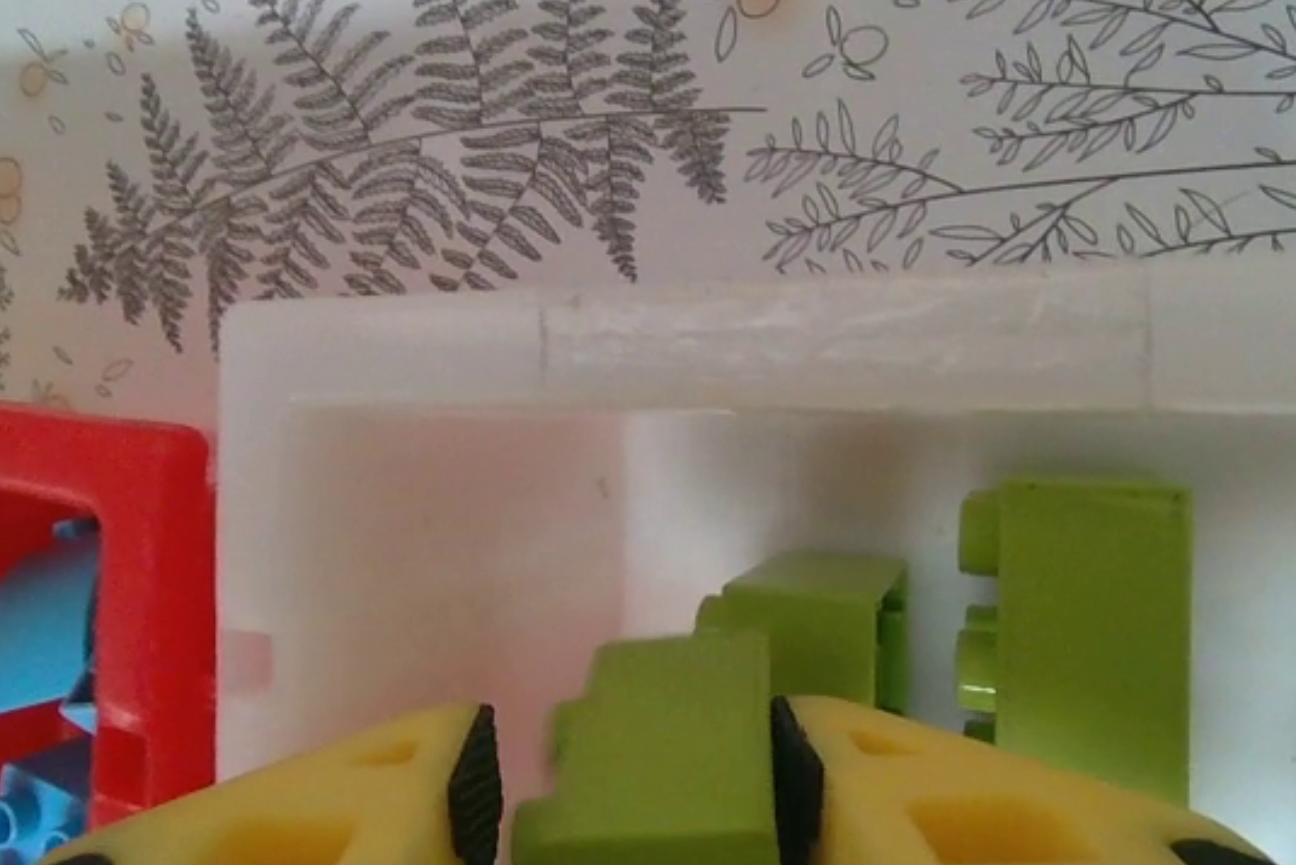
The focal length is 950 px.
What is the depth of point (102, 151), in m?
0.210
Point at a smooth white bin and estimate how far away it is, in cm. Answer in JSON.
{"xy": [858, 347], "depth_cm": 6.9}
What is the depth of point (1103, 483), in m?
0.102
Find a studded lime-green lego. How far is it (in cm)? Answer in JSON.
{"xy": [652, 805], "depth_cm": 7.9}
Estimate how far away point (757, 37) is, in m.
0.153
